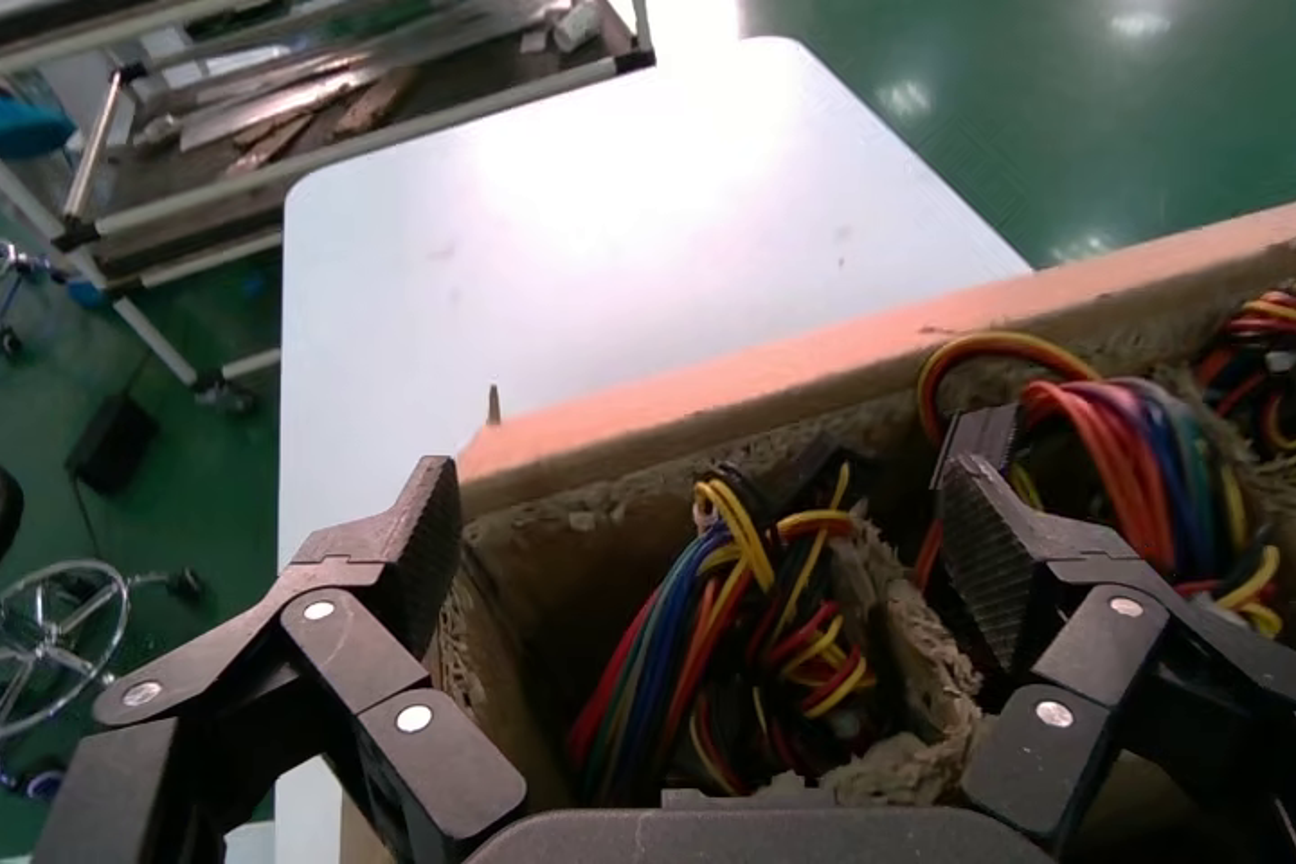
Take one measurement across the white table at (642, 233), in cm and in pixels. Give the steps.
Actual size ≈ 58.4 cm
Opposite edges: (283, 373), (895, 135)
Size in pixels = √((895 − 283)² + (373 − 135)²) = 657 px
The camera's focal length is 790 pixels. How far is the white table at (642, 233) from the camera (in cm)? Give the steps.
Depth = focal length × actual size ÷ size in pixels = 790 × 58.4 ÷ 657 = 70.2 cm
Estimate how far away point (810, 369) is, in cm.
20.5
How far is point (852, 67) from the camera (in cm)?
207.8
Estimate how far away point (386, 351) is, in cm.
65.4
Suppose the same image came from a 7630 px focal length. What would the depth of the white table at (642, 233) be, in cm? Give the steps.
Depth = focal length × actual size ÷ size in pixels = 7630 × 58.4 ÷ 657 = 678.2 cm
